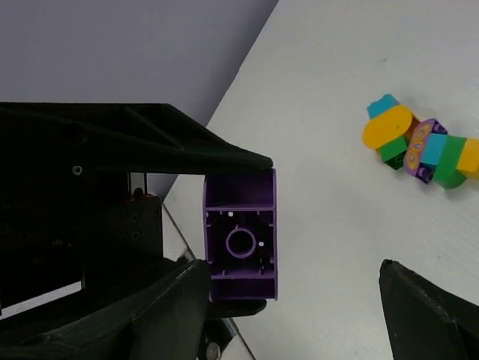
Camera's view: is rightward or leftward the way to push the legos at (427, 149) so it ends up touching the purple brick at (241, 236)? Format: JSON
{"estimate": "leftward"}
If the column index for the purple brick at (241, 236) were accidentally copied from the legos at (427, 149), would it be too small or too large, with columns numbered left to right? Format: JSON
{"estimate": "too large"}
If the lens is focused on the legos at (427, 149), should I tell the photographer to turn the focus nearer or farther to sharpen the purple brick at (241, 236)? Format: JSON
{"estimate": "nearer"}
